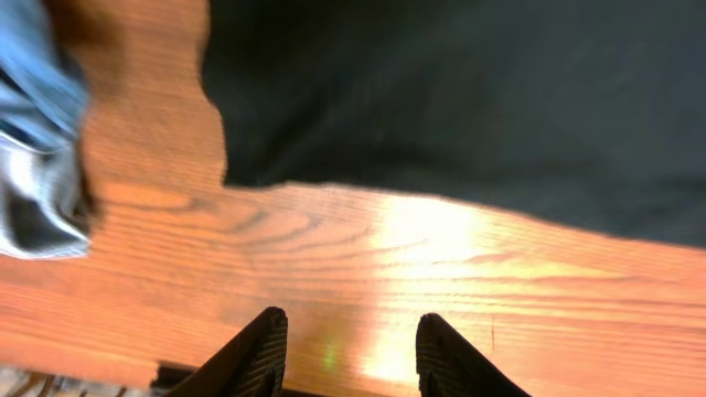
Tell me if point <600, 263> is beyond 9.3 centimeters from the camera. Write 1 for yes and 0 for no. 1
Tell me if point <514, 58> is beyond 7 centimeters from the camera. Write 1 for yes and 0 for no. 1
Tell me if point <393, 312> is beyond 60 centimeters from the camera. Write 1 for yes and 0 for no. 0
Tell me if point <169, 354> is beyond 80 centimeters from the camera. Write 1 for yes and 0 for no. 0
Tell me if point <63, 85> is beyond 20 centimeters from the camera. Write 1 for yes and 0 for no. 0
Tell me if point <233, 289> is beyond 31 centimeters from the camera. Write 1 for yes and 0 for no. 0
